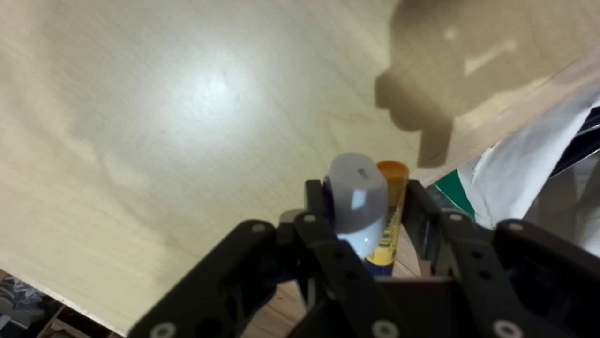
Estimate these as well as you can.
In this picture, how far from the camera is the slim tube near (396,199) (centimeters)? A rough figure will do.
Around 16cm.
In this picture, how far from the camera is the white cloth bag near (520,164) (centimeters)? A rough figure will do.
Around 30cm.
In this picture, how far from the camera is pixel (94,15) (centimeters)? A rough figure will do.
Around 21cm.
